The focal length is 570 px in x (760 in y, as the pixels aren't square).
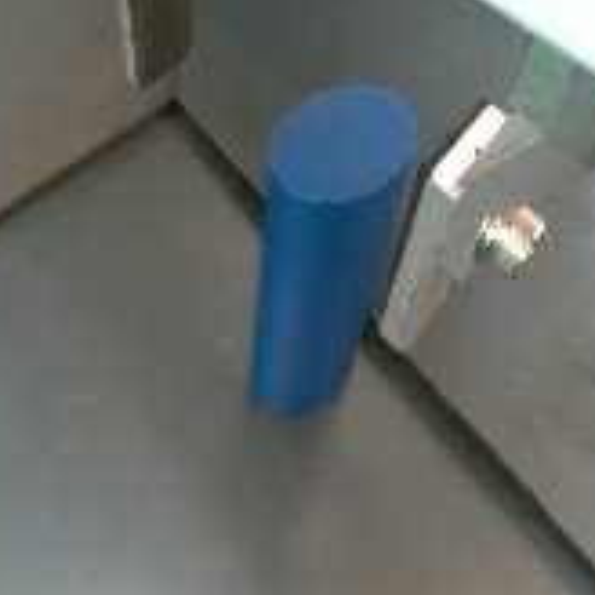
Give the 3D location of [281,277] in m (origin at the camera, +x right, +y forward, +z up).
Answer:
(-0.006, 0.193, 0.005)

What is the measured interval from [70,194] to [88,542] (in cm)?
14.3

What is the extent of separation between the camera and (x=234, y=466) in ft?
0.76

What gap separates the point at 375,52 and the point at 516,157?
184 mm

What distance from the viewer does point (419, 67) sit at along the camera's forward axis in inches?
10.29

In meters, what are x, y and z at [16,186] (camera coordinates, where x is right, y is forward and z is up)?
(-0.142, 0.273, 0.042)

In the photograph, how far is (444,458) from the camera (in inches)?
9.75

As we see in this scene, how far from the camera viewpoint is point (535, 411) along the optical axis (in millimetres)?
233

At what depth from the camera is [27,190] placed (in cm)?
27.7

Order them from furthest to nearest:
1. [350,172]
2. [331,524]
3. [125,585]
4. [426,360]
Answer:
[426,360] > [331,524] > [125,585] > [350,172]

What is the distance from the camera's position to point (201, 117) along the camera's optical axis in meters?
0.31

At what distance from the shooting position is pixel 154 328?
25.8 cm

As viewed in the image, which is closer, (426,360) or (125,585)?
(125,585)

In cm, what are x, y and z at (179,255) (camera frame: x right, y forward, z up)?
(-5.9, 28.0, 1.6)

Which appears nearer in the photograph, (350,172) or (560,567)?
(350,172)

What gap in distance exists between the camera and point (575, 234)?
23.2 cm

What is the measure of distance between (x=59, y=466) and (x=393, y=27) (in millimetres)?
207

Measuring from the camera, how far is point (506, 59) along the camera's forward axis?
0.808 ft

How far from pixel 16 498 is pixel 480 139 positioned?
0.20m

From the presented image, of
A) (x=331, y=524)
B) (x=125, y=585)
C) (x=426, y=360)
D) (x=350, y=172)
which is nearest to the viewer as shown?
(x=350, y=172)

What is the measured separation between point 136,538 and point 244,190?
0.491 ft

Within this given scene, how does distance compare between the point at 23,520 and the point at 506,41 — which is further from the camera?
the point at 506,41

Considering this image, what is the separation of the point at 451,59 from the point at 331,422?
13.0cm
